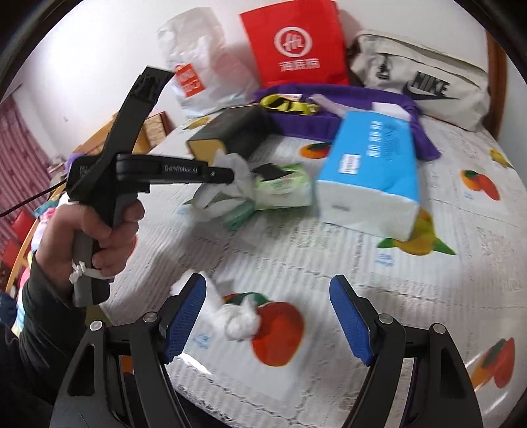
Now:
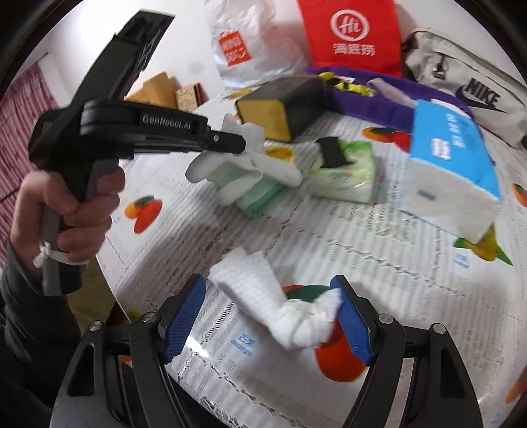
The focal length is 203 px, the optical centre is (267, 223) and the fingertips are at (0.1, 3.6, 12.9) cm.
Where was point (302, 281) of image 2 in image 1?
[238, 290]
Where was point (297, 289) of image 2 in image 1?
[235, 296]
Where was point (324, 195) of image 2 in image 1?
[255, 219]
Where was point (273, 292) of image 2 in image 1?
[213, 300]
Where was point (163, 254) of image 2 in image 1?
[142, 278]
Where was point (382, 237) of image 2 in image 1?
[303, 249]
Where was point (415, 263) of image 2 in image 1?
[333, 268]
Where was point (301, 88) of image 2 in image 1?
[241, 121]
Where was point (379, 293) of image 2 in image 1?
[300, 296]
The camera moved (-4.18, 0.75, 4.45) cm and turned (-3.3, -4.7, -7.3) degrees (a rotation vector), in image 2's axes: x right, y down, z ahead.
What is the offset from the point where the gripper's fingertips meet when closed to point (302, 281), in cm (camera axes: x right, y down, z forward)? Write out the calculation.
In image 1: (238, 290)
Lens distortion: small
Corrected for the turn = (238, 290) rotated by (3.3, 4.7, 7.3) degrees = (248, 274)
Parallax in x = 248 - 302 = -54 px
Pixels from centre = 248 - 267 = -19 px
Depth = (focal length * move right - pixels from centre * move ahead) / parallax = (203 * (-4.18) - (-19) * 4.45) / (-54) = (-848.54 - (-84.55)) / (-54) = -763.99 / (-54) = 14.1 cm
Right of the camera = (x - centre x) * depth / focal length = (302 - 267) * 14.1 / 203 = 2.4 cm
Down from the camera = (y - centre y) * depth / focal length = (281 - 223) * 14.1 / 203 = 4.0 cm
From the fingertips = (right, down, depth) - fingertips = (2.4, 4.0, 14.1) - (0.1, 3.6, 12.9) = (2.3, 0.4, 1.2) cm
Between the fingers? maybe
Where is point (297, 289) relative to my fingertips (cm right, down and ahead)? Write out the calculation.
In image 1: (235, 296)
Lens distortion: too large to triangulate
Depth ≈ 13.0 cm
Right of the camera ≈ 2.0 cm
Down from the camera ≈ 4.4 cm
From the fingertips = (right, down, depth) - fingertips = (2.0, 4.4, 13.0) - (0.1, 3.6, 12.9) = (1.9, 0.8, 0.1) cm
Between the fingers? yes
